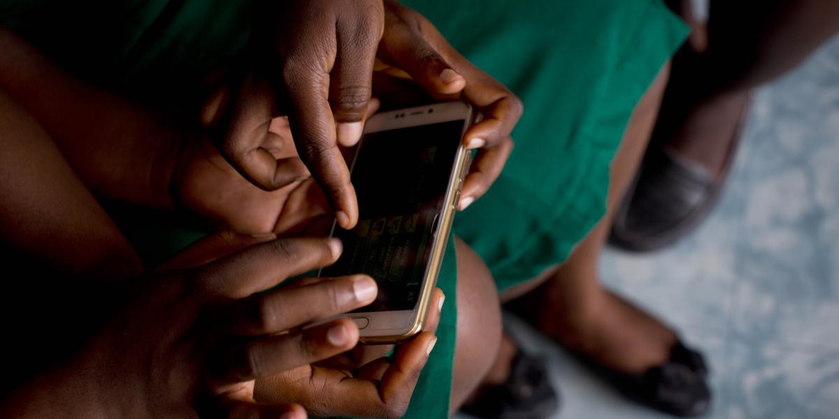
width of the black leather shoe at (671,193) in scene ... 75 millimeters
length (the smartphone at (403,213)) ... 144 millimeters
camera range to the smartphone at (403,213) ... 575 millimeters
